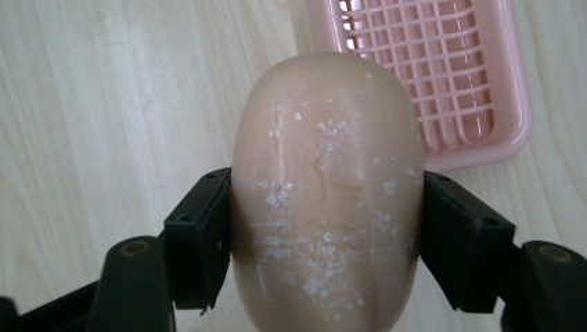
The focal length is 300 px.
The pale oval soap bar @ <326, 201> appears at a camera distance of 68 mm.
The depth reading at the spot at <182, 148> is 162 mm.
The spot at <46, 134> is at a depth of 160 mm.
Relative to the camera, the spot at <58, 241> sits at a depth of 159 mm.
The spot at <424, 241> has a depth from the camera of 83 mm.
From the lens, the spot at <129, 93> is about 162 mm away.
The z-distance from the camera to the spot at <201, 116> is 163 mm.
